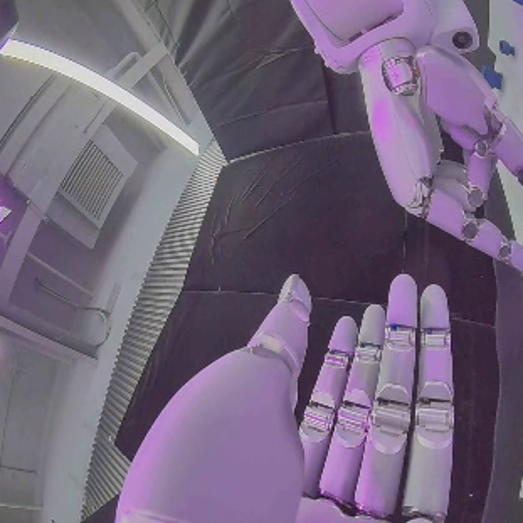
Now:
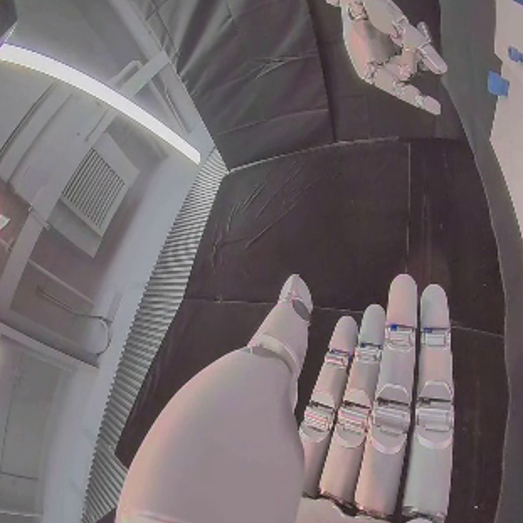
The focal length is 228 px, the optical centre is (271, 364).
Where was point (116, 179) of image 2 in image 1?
[115, 170]
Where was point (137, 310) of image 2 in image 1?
[135, 301]
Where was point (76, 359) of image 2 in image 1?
[75, 350]
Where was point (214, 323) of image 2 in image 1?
[213, 314]
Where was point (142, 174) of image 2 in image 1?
[140, 165]
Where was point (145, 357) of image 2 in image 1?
[145, 348]
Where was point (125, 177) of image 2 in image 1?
[123, 169]
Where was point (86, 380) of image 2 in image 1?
[85, 372]
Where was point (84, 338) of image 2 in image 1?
[83, 330]
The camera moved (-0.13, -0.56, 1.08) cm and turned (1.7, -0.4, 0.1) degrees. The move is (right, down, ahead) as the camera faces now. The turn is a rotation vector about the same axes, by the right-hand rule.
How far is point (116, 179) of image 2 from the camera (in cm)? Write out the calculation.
In image 1: (115, 170)
Lens distortion: too large to triangulate
Depth ≈ 161.6 cm
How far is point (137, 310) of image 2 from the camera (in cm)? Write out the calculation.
In image 1: (135, 301)
Lens distortion: too large to triangulate
Depth ≈ 144.3 cm
